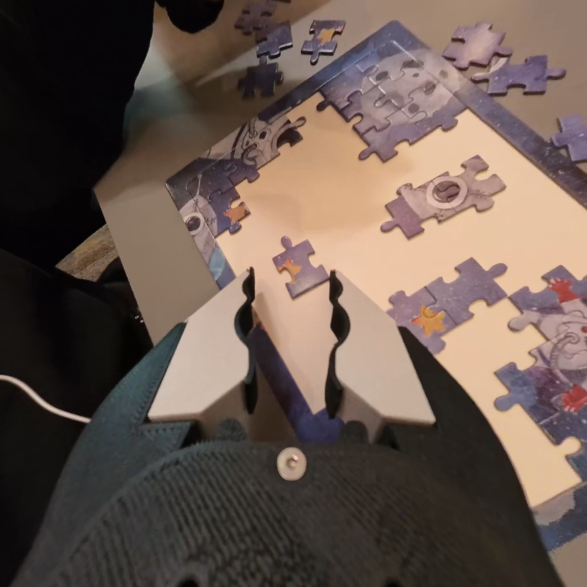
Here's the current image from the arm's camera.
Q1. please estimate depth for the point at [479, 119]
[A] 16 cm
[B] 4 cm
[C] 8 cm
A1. [A] 16 cm

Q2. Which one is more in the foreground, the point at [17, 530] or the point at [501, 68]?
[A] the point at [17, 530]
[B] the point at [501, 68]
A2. [A] the point at [17, 530]

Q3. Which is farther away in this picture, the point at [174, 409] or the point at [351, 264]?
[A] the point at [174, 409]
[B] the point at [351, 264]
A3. [B] the point at [351, 264]

